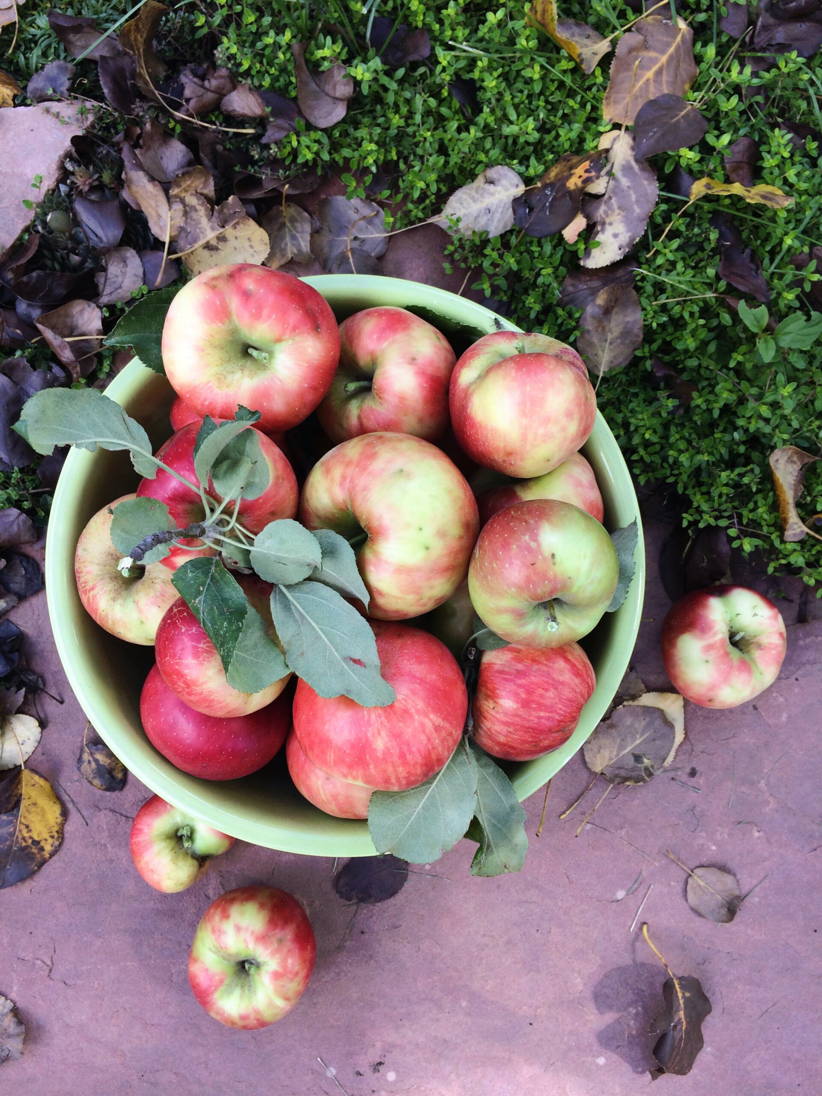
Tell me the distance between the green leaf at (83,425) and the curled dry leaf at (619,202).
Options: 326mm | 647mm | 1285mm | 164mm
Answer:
326mm
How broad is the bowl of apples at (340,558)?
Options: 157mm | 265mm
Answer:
265mm
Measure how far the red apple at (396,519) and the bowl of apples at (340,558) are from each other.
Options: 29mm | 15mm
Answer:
29mm
